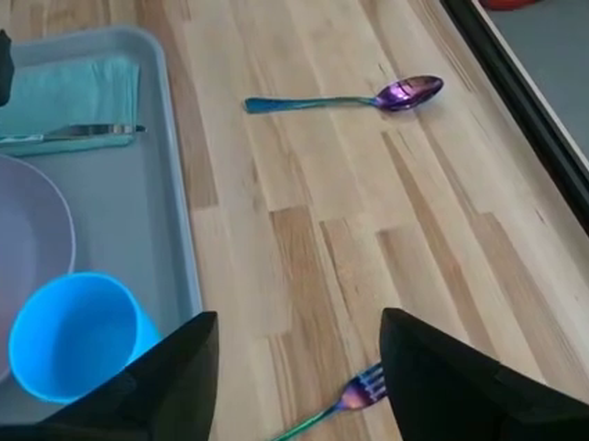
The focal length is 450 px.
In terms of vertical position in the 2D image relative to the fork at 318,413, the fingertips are further up.
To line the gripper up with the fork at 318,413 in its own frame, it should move 1 in to the right and 7 in down.
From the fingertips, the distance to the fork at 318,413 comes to 10 in.
